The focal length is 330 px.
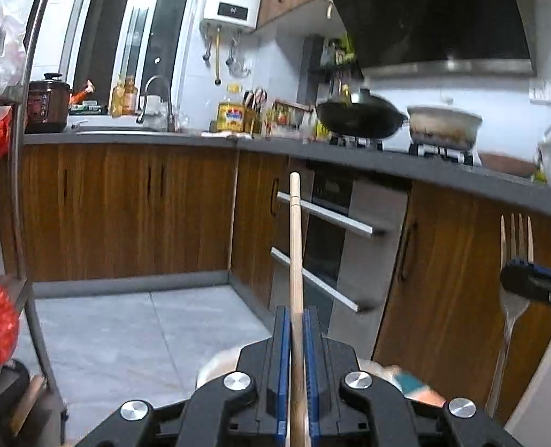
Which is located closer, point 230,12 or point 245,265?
point 245,265

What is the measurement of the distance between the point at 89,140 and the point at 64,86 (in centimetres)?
37.1

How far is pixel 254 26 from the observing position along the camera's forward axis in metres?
1.84

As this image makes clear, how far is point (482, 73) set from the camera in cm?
100.2

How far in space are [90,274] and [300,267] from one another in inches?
61.86

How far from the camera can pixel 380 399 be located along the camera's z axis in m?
0.07

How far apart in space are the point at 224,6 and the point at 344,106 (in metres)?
1.24

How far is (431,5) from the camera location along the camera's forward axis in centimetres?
94.4

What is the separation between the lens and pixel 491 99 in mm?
985

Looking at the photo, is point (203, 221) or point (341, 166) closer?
point (341, 166)

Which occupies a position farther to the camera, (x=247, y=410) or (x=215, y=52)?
(x=215, y=52)

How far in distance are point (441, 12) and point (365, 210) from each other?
0.86m

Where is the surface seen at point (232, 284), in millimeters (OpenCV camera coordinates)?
(-230, 329, 1744)

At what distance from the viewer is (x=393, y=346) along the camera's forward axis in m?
0.75

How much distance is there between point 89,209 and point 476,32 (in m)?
1.74

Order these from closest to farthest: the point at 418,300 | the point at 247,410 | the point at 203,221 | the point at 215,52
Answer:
1. the point at 247,410
2. the point at 418,300
3. the point at 203,221
4. the point at 215,52

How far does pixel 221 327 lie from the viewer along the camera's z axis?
1.38 meters

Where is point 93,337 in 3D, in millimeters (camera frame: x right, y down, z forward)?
(-750, 454, 1138)

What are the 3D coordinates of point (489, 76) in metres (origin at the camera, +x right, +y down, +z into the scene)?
(0.806, -0.578, 0.975)

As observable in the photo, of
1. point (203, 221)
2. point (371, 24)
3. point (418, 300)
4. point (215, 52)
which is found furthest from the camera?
point (215, 52)

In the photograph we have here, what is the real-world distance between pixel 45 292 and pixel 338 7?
1978 millimetres

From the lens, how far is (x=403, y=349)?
0.72 meters

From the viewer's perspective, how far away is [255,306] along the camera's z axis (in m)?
1.49
